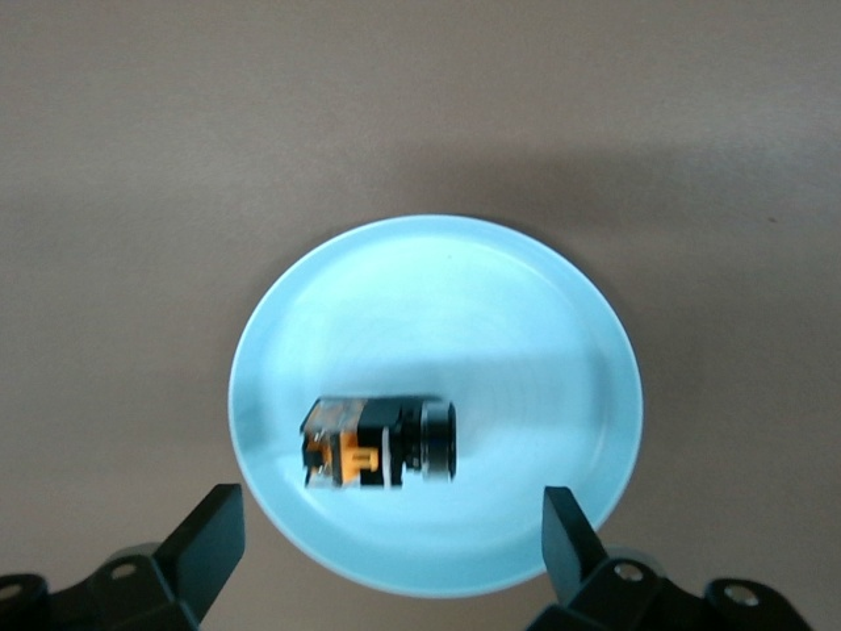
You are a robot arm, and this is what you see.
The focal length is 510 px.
<question>Can you tell whether the light blue plate at <434, 257> is broader than 4.2 inches?</question>
<answer>yes</answer>
<question>What's the depth to the orange switch at <379, 446>?</question>
<answer>I'd estimate 8.4 inches.</answer>
